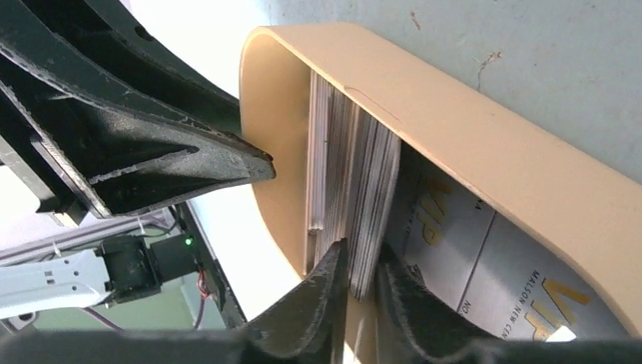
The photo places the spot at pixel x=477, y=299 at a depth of one hundred thirty-two millimetres.
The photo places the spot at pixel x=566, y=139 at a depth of one hundred eight millimetres.
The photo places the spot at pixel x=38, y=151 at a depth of one hundred ninety-one millimetres.
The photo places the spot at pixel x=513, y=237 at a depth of one hundred fourteen millimetres.
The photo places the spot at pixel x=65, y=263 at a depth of five hundred fifty-three millimetres.
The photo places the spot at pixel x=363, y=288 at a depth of one hundred forty-three millimetres.
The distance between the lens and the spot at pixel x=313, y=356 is fifty-five millimetres.
